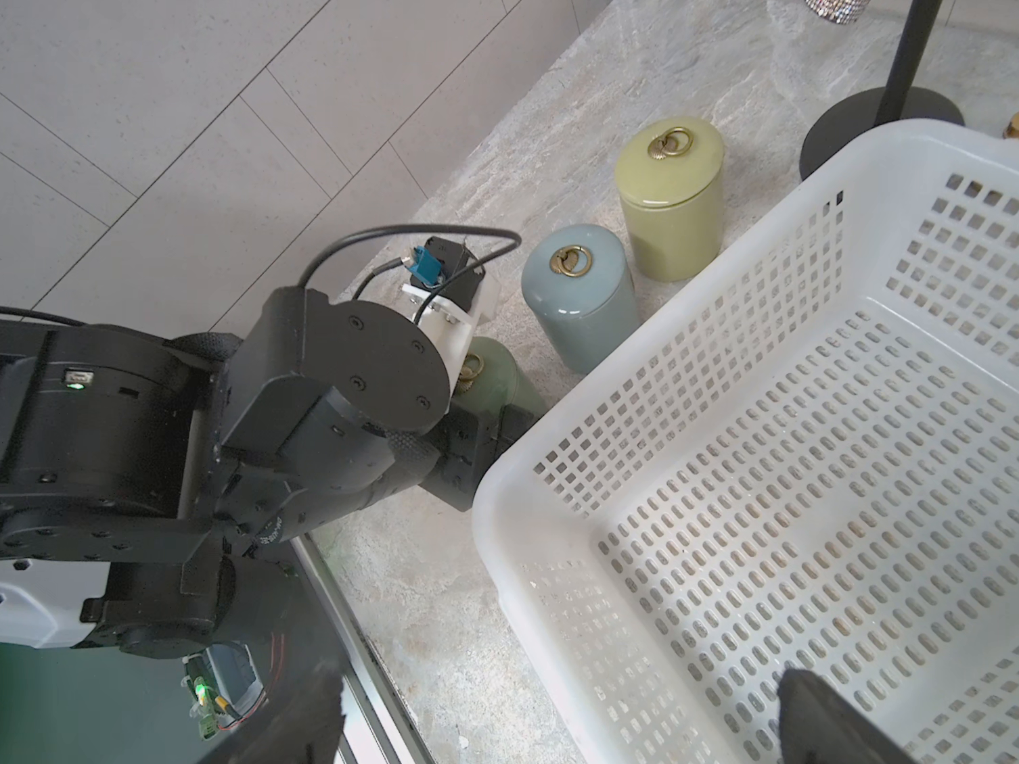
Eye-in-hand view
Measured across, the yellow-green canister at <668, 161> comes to 7 centimetres.
